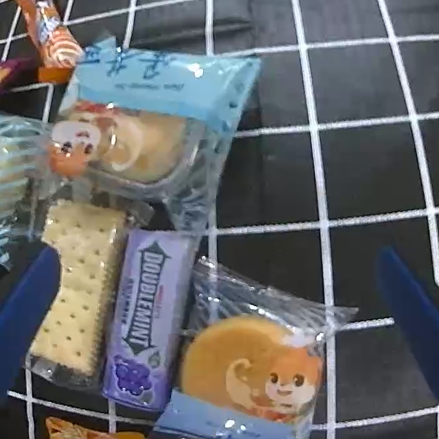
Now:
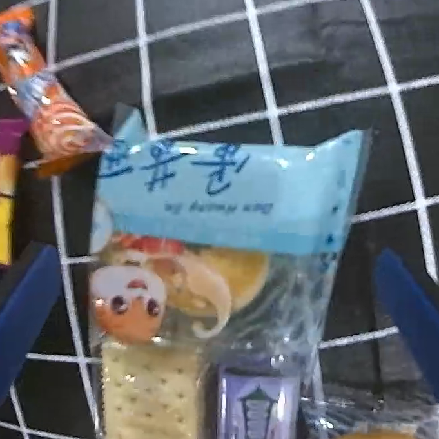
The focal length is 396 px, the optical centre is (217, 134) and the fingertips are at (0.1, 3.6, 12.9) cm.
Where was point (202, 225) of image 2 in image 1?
[136, 96]
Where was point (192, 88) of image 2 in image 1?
[158, 39]
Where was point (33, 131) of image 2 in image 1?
[42, 52]
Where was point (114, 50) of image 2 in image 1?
[111, 14]
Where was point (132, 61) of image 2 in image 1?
[122, 22]
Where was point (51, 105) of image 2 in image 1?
[58, 35]
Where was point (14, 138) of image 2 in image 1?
[26, 67]
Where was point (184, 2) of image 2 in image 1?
out of view
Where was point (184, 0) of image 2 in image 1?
out of view
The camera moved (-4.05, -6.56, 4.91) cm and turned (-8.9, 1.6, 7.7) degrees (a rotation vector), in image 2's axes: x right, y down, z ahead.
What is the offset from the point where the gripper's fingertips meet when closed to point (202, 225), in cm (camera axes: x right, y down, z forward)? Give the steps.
In image 1: (136, 96)
Lens distortion: small
Without the rotation = (136, 96) rotated by (8.9, -1.6, -7.7) degrees = (113, 45)
Disparity in y = 45 - 225 = -180 px
Pixels from centre = 45 - 134 = -89 px
Depth = (focal length * move down - pixels from centre * move ahead) / disparity = (396 * (-6.56) - (-89) * 4.91) / (-180) = (-2597.76 - (-436.99)) / (-180) = -2160.77 / (-180) = 12.0 cm
Right of the camera = (x - centre x) * depth / focal length = (202 - 217) * 12.0 / 396 = -0.5 cm
Down from the camera = (y - centre y) * depth / focal length = (225 - 134) * 12.0 / 396 = 2.8 cm
Offset = (right, down, depth) - fingertips = (-0.5, 2.8, 12.0) - (0.1, 3.6, 12.9) = (-0.6, -0.8, -0.9) cm
Is that point where the fingertips would close? maybe
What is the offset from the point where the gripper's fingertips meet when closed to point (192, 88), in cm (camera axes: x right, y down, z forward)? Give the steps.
In image 1: (158, 39)
Lens distortion: small
Without the rotation = (158, 39) rotated by (8.9, -1.6, -7.7) degrees = (126, -19)
Disparity in y = -19 - 88 = -107 px
Pixels from centre = -19 - 134 = -153 px
Depth = (focal length * move down - pixels from centre * move ahead) / disparity = (396 * (-6.56) - (-153) * 4.91) / (-107) = (-2597.76 - (-751.23)) / (-107) = -1846.53 / (-107) = 17.3 cm
Right of the camera = (x - centre x) * depth / focal length = (192 - 217) * 17.3 / 396 = -1.1 cm
Down from the camera = (y - centre y) * depth / focal length = (88 - 134) * 17.3 / 396 = -2.0 cm
Offset = (right, down, depth) - fingertips = (-1.1, -2.0, 17.3) - (0.1, 3.6, 12.9) = (-1.2, -5.6, 4.4) cm
Is that point where the fingertips would close? no
